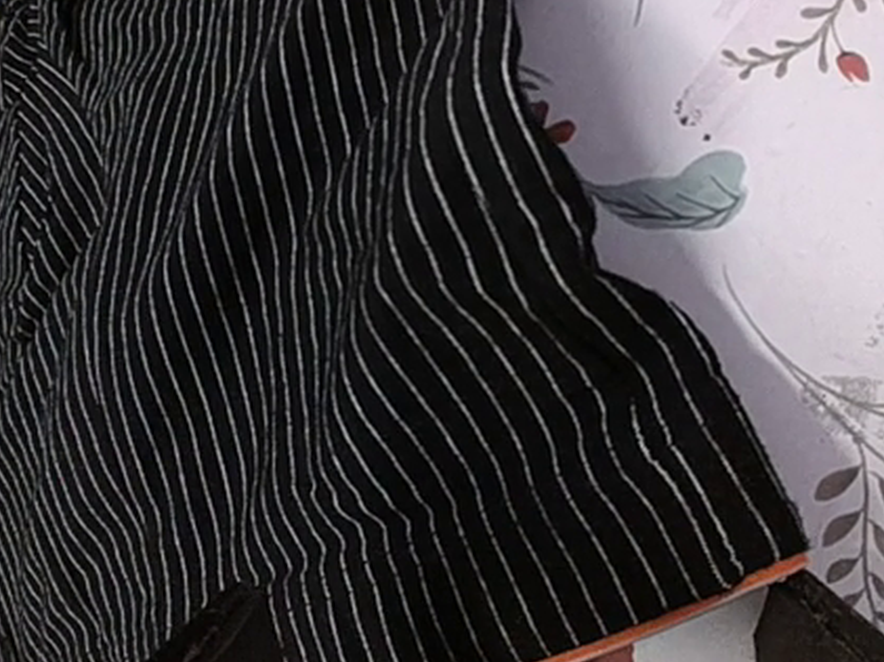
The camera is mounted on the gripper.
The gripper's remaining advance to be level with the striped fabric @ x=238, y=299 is 6.3 cm.
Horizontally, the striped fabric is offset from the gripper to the left.
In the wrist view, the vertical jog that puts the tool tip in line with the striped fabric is 1.8 cm up.
